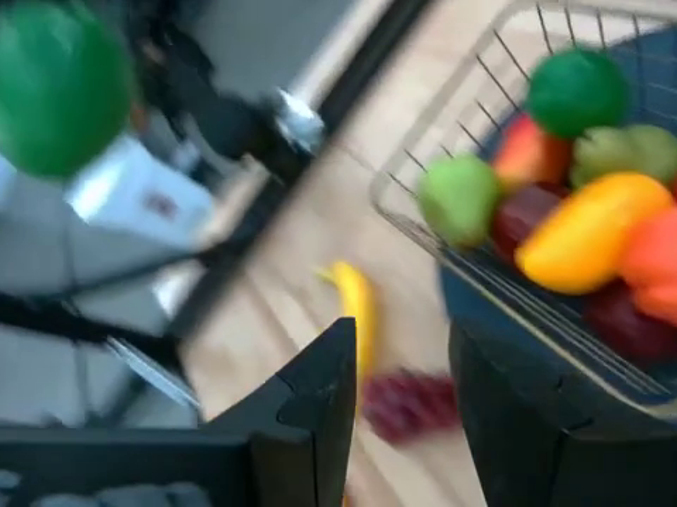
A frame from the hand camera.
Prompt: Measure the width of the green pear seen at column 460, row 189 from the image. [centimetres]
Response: My estimate is 6.9 centimetres.

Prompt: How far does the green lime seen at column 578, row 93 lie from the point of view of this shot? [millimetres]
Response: The depth is 332 millimetres.

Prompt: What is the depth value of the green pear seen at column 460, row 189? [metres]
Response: It's about 0.380 metres away.

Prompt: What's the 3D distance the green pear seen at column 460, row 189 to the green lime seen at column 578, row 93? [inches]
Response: Roughly 4.4 inches.

